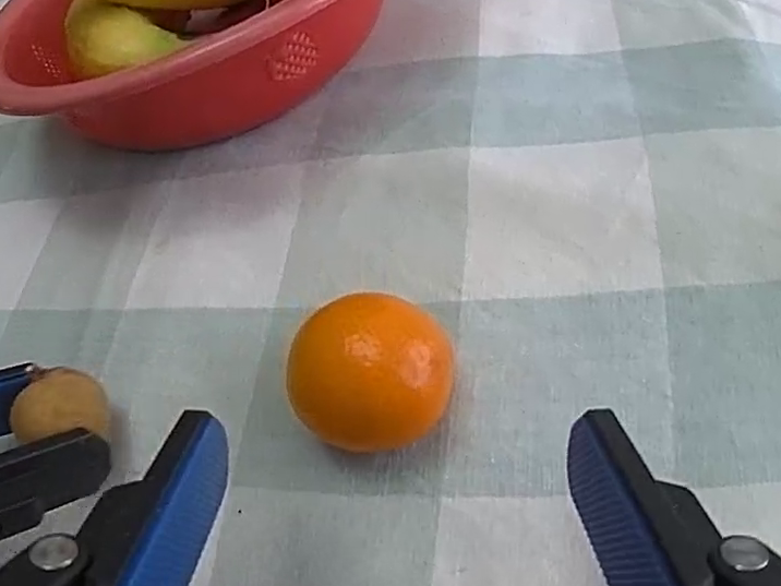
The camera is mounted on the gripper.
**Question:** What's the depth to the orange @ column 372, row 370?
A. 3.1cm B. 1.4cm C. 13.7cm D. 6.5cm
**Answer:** C

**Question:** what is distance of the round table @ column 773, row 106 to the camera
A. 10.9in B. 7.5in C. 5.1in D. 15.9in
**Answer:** B

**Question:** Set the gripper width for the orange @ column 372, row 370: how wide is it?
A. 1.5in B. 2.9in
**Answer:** A

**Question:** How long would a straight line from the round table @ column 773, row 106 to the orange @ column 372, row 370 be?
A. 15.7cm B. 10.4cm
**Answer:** A

